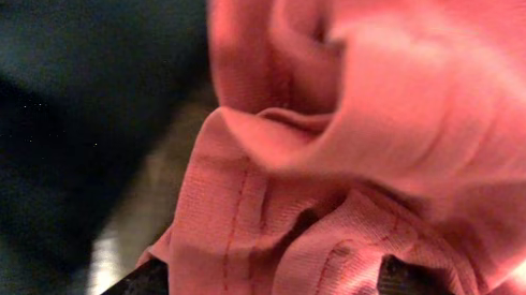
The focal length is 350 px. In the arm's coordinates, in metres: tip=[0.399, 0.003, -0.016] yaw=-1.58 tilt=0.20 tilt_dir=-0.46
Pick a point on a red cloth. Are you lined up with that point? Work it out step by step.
Red cloth: at (407, 137)
Going straight down, the gripper lands at: (272, 275)
Gap right in the picture: about 0.029 m
Gap up in the picture: about 0.040 m
Picture right, in the arm's axes = (cos(yaw), sin(yaw)) = (cos(-1.58), sin(-1.58)) = (-0.009, -1.000)
Picture up, in the arm's axes = (-sin(yaw), cos(yaw)) = (1.000, -0.009)
Move = gap right * picture right + gap up * picture up = 0.029 * (-0.009, -1.000) + 0.040 * (1.000, -0.009) = (0.040, -0.029) m
New position = tip + move = (0.399, 0.003) + (0.040, -0.029) = (0.439, -0.026) m
Distance to move = sqrt(0.040^2 + (-0.029)^2) = 0.049 m
Lined up (within 0.02 m)? 0.049 >= 0.02, so no
